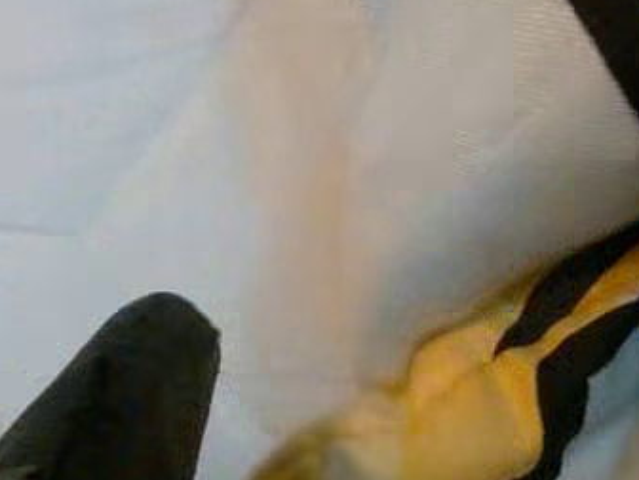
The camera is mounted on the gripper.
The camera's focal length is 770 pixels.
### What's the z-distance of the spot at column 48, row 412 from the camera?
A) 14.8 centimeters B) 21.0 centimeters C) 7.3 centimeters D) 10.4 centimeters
C

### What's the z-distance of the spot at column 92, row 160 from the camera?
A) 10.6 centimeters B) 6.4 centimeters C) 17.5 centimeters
C

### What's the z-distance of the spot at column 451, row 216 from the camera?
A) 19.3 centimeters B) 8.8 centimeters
B

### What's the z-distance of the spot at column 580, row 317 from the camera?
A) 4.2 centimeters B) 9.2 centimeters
B

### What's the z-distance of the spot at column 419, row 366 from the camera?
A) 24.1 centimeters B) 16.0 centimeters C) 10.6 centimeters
C

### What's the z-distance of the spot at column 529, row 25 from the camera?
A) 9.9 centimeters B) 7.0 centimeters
B

